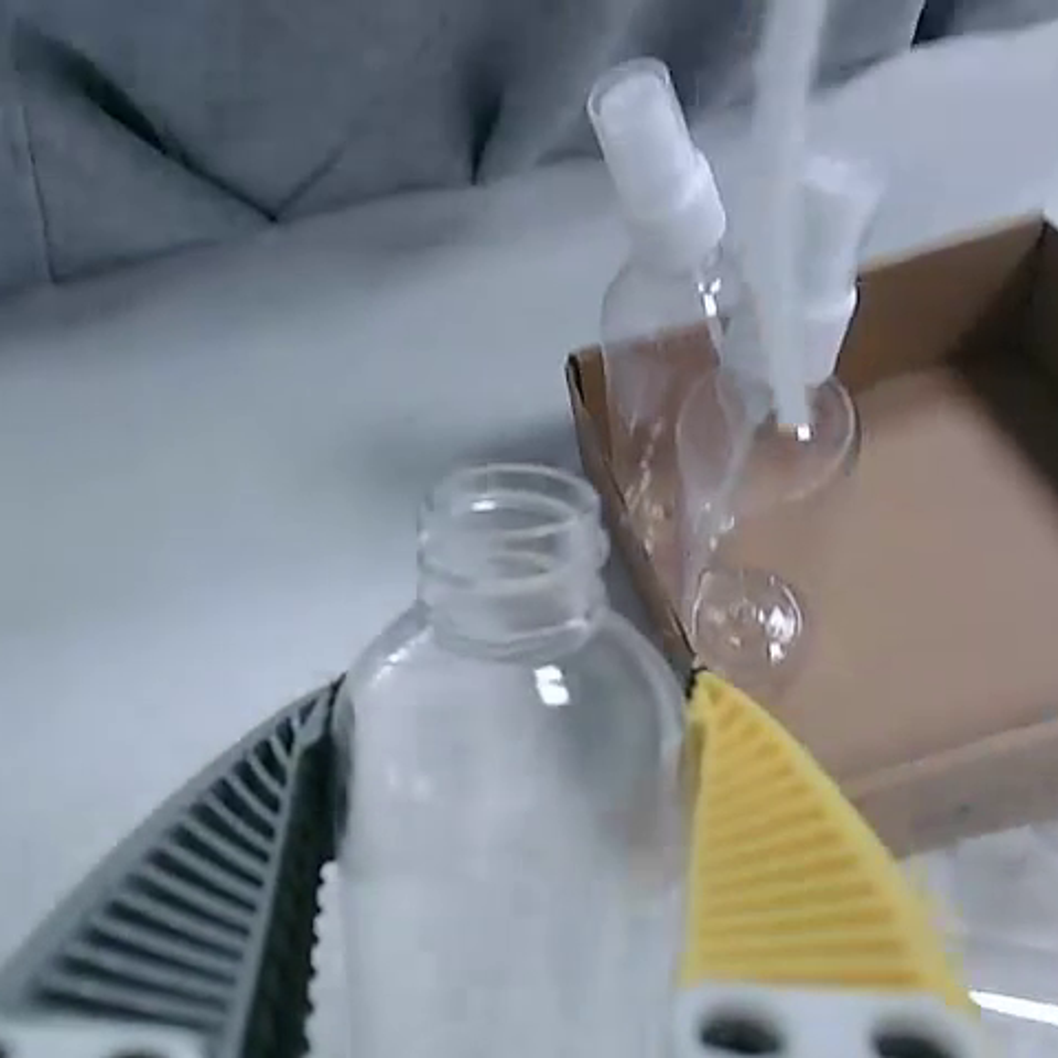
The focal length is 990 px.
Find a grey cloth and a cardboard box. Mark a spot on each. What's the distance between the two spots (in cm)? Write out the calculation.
Grey cloth: pixel (18, 142), depth ~ 34.4 cm
Cardboard box: pixel (977, 695), depth ~ 27.3 cm
Offset in the image plane ~ 34.3 cm
Depth offset = 34.4 - 27.3 = 7.1 cm
Straight-line distance = sqrt(offset in the image plane**2 + depth offset**2) = sqrt(34.3**2 + 7.1**2) = 35.0 cm
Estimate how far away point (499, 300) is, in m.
0.401
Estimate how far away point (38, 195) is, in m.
0.381
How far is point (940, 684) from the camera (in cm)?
27.7
